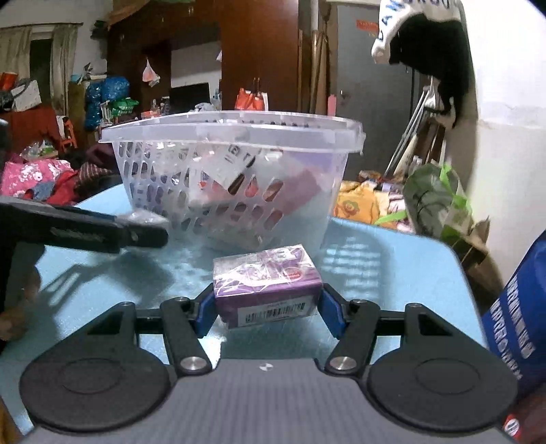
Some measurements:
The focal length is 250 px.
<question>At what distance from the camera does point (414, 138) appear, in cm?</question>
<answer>142.7 centimeters</answer>
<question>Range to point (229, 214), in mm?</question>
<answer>228 millimeters</answer>
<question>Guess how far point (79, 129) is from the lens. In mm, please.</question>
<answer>2575 millimeters</answer>
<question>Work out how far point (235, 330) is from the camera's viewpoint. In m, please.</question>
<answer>0.172 meters</answer>
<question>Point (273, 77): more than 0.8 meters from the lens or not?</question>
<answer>Yep</answer>
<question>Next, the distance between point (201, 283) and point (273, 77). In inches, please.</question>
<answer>92.7 inches</answer>
